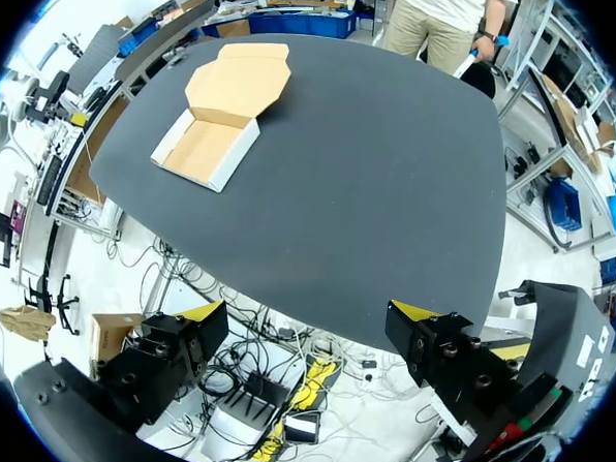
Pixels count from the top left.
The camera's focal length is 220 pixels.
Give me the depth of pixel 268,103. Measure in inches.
13.1 inches

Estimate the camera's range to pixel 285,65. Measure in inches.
12.6 inches

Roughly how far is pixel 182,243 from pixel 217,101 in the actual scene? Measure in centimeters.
28.8 centimeters

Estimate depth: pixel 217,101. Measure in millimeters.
360 millimeters

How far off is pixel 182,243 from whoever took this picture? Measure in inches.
13.2 inches

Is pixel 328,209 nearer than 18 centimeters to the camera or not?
No

